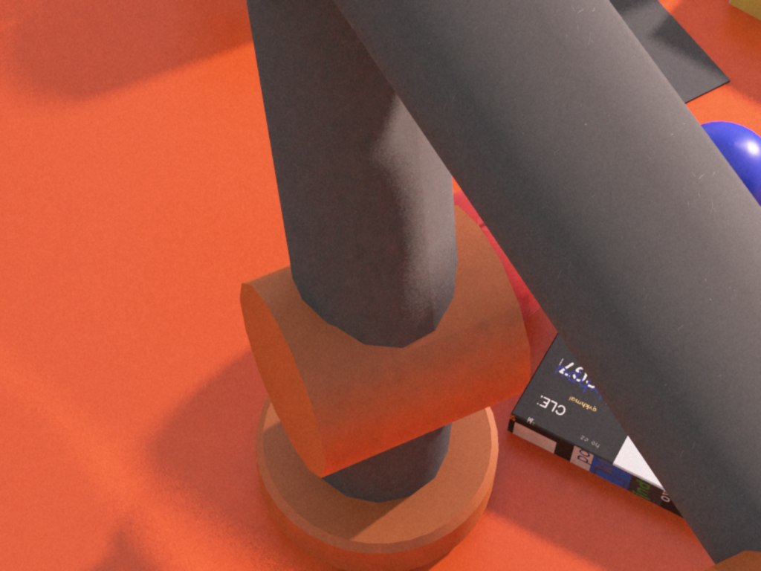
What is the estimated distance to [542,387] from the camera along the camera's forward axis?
92.9 cm

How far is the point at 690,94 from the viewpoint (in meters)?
1.07

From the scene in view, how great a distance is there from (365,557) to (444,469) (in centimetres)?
6.3

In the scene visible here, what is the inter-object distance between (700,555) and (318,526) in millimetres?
209

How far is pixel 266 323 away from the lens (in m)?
0.77

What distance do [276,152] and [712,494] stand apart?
0.894 feet

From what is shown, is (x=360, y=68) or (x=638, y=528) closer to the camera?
(x=360, y=68)

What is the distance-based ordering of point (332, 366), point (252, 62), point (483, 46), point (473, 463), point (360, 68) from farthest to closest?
1. point (252, 62)
2. point (473, 463)
3. point (332, 366)
4. point (360, 68)
5. point (483, 46)

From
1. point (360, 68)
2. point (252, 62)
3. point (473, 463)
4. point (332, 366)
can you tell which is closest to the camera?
point (360, 68)

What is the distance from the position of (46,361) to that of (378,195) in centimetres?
33.4

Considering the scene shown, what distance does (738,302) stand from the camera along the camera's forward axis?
1.642ft

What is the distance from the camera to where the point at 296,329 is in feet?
2.46

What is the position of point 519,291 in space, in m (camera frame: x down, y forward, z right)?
(0.003, 0.919, 0.077)

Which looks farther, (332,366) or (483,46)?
(332,366)

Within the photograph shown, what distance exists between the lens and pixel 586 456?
0.91 meters

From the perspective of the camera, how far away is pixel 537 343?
0.97m

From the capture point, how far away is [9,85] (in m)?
1.06

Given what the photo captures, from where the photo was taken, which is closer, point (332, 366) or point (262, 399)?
point (332, 366)

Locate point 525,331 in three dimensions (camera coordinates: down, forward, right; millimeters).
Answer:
(22, 776, 67)

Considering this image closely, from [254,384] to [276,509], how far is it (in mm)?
94

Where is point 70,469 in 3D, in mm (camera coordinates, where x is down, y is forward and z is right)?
(101, 917, -171)

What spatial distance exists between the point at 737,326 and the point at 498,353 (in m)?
0.28

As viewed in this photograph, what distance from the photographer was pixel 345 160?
676mm
